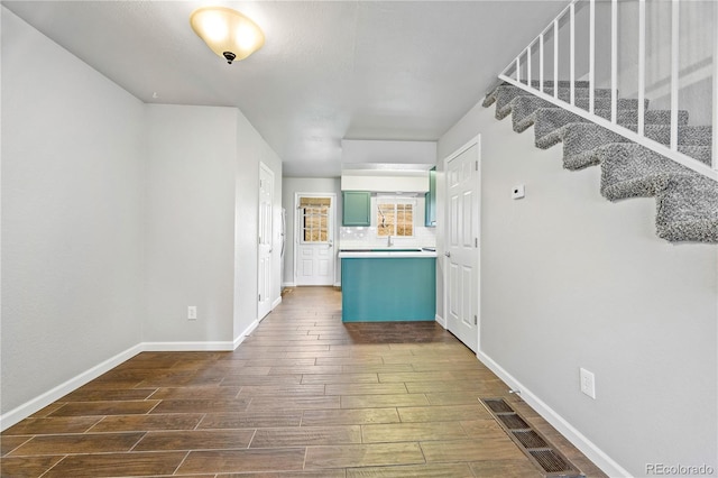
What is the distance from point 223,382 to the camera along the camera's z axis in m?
2.36

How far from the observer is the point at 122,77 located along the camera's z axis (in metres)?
2.48

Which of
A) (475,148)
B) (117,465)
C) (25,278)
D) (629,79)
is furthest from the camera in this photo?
(475,148)

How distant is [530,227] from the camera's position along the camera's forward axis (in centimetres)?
211

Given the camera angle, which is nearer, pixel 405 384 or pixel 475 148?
pixel 405 384

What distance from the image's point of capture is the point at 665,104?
2.01m

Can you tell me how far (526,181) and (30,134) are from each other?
3.21m

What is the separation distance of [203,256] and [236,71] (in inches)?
67.0

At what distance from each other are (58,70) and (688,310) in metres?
3.63

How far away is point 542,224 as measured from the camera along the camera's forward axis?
6.47 ft

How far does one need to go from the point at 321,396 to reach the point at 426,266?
7.75 feet

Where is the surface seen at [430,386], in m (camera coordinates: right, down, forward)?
(0.53, 1.10, 2.29)

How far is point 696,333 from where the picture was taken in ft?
3.63

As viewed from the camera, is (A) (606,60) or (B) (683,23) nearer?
(B) (683,23)

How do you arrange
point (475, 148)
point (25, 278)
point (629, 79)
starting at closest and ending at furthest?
point (25, 278)
point (629, 79)
point (475, 148)

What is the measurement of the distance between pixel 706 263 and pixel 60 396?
355cm

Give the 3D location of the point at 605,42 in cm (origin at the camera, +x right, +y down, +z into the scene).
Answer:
(191, -153, 238)

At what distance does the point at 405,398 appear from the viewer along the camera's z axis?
212cm

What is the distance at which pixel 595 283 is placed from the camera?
1.55 metres

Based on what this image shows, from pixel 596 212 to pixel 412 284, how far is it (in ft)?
8.77

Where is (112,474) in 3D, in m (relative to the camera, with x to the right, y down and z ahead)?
(-1.16, 1.11, 1.44)

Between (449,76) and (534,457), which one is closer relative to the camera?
(534,457)

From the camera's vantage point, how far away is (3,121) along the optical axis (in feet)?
5.71
